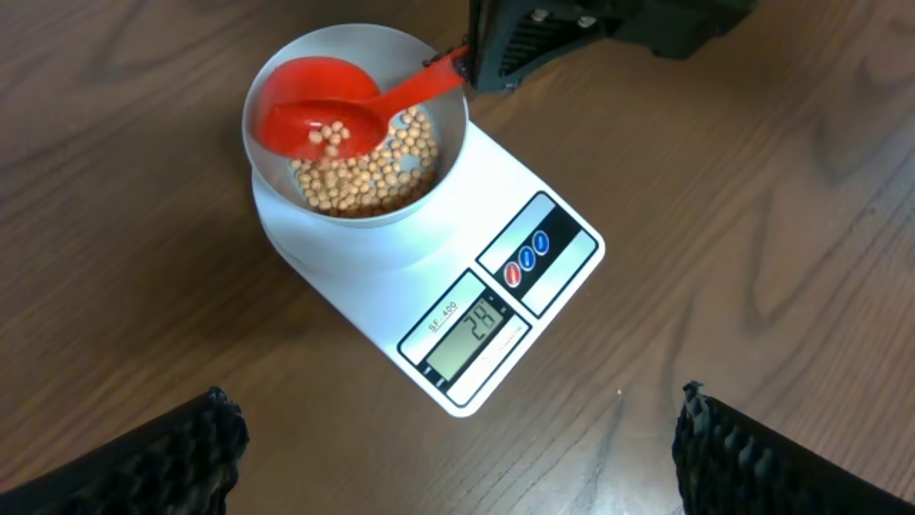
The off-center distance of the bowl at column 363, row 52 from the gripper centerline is 5.6 centimetres left.
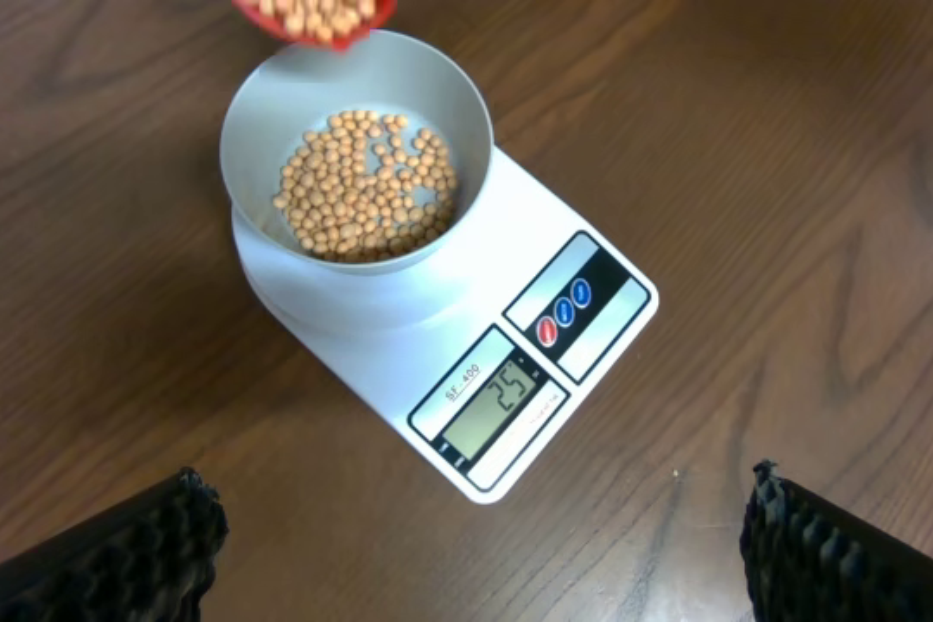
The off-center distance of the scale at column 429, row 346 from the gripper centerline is 2.8 centimetres left.
